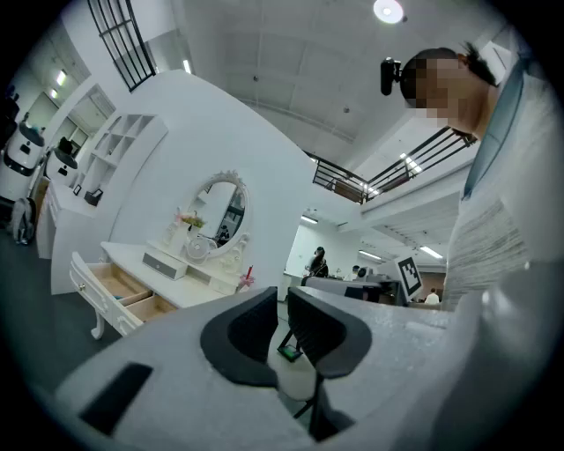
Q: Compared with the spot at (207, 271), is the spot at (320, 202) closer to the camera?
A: no
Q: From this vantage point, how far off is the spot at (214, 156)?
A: It's 1.05 meters away.
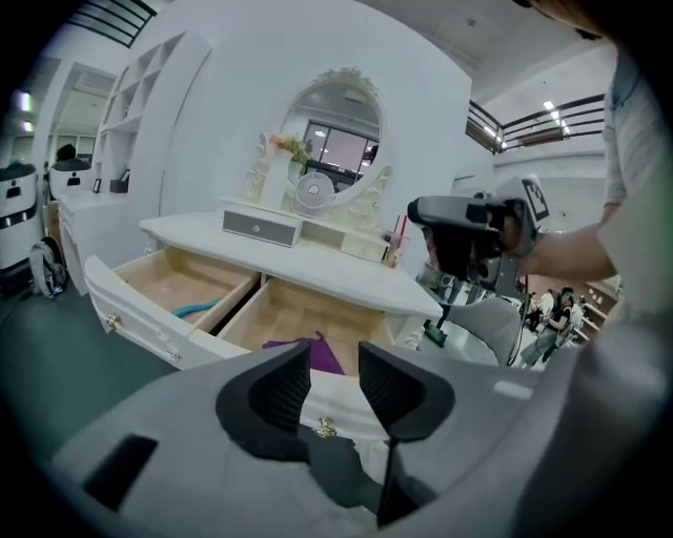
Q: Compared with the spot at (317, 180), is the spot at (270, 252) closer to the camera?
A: yes
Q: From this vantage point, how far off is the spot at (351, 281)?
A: It's 0.40 meters away.
